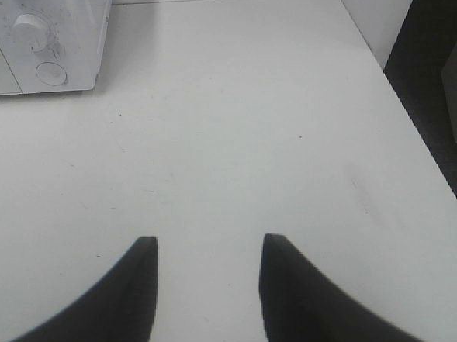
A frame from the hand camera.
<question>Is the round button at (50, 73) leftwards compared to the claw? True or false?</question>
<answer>true</answer>
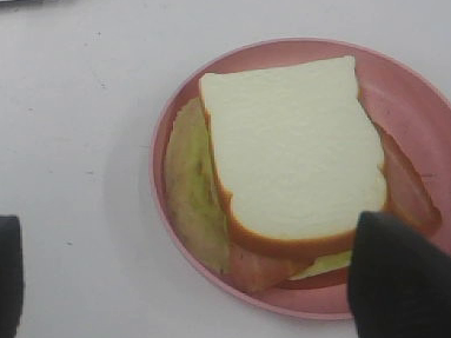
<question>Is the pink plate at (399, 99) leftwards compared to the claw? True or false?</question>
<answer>false</answer>
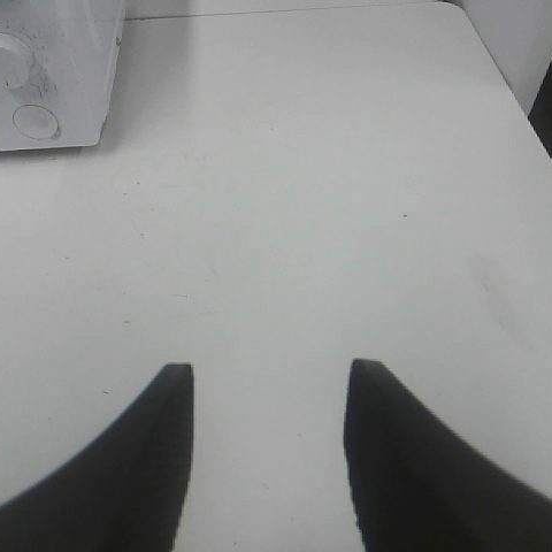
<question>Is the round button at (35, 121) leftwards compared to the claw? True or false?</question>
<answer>true</answer>
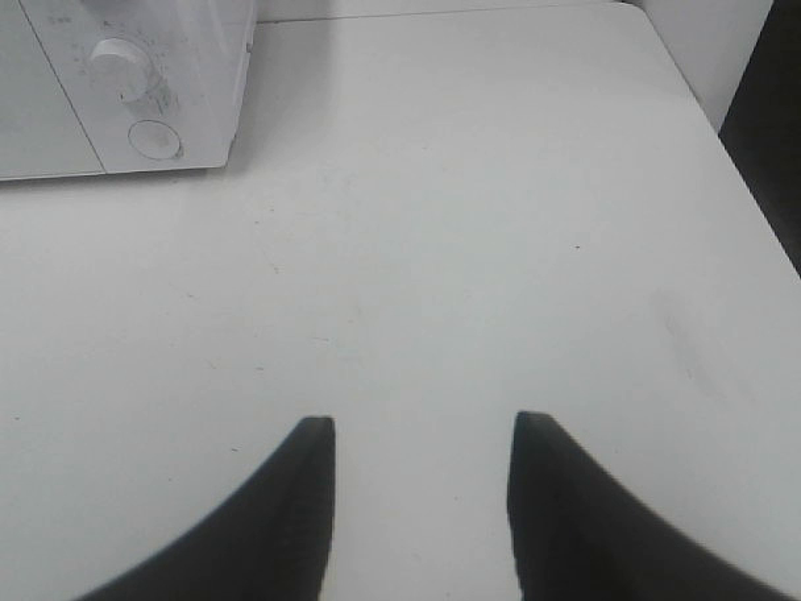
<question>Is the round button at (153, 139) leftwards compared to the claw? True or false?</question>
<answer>true</answer>
